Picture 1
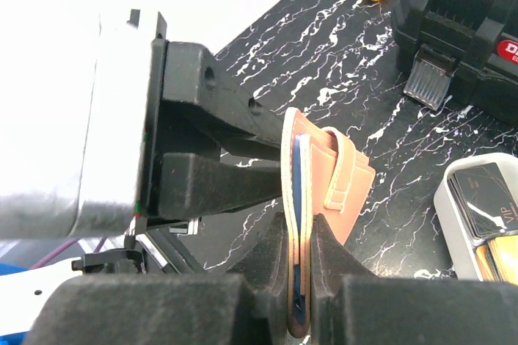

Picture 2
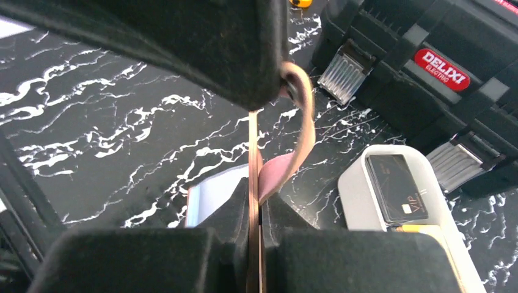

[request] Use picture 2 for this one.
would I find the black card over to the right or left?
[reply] right
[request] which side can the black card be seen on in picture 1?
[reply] right
